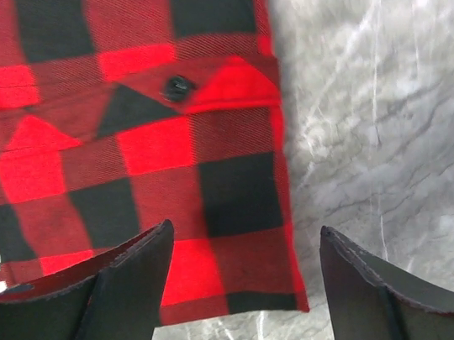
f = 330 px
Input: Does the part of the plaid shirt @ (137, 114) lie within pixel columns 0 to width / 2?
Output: yes
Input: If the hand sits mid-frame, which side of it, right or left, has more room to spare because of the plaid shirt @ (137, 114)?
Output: right
